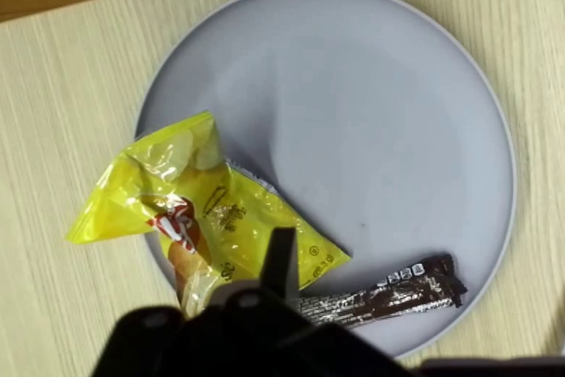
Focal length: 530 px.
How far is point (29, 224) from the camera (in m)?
0.429
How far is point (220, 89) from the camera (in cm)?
37.2
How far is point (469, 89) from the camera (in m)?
0.338
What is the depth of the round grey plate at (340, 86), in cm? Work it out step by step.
Actual size ≈ 25.7 cm
Edges: (215, 11), (494, 271)
Size in the image = √((494 − 215)² + (271 − 11)²) = 381 px
Distance = focal length × actual size / size in the image = 530 × 25.7 / 381 = 35.8 cm
